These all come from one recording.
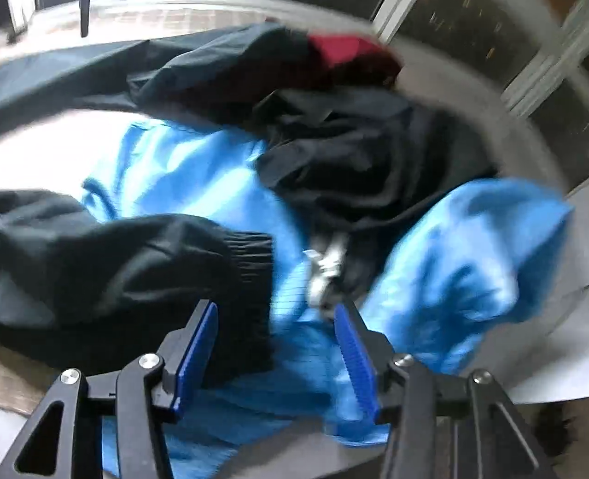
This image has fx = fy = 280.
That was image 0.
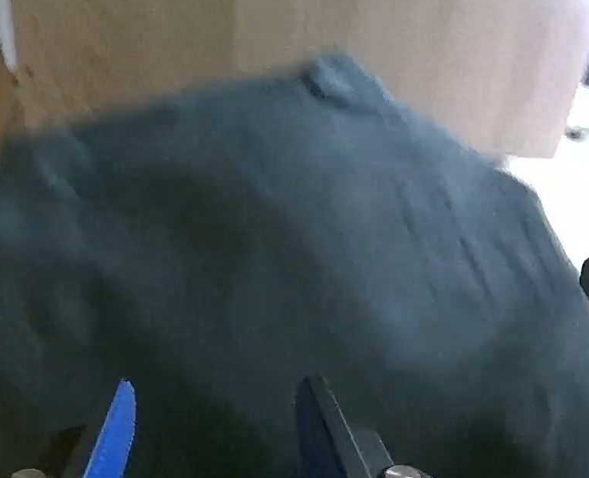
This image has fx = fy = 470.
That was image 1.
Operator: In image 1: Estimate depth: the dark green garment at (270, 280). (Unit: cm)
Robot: 16.2 cm or so.
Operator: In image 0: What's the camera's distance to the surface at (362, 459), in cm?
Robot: Somewhere near 21.1 cm.
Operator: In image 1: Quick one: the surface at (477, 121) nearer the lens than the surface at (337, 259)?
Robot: No.
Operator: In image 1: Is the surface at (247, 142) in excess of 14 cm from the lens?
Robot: Yes.
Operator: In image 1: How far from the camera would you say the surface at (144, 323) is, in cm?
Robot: Maybe 14.9 cm.
